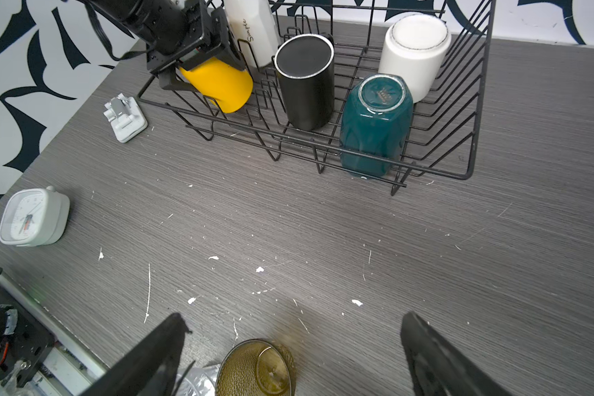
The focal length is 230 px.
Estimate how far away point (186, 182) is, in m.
0.415
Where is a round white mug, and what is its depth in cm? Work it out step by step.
Pixel: (417, 39)
Endpoints: (384, 41), (439, 66)
Apparent span = √((439 - 384)² + (66 - 41)²) = 60 px
Real span ≈ 8.1 cm
Distance from the camera = focal length · real span / apparent span = 230 · 8.1 / 60 = 31.1 cm
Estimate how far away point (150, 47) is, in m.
0.290
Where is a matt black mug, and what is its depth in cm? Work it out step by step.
Pixel: (305, 55)
Endpoints: (278, 82), (334, 81)
Apparent span = √((334 - 278)² + (82 - 81)²) = 56 px
Real span ≈ 7.6 cm
Distance from the camera = focal length · real span / apparent span = 230 · 7.6 / 56 = 31.2 cm
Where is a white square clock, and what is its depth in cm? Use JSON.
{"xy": [35, 213], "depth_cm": 39.7}
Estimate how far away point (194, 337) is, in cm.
31.0
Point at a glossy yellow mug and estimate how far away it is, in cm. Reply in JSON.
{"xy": [220, 82], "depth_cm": 35.6}
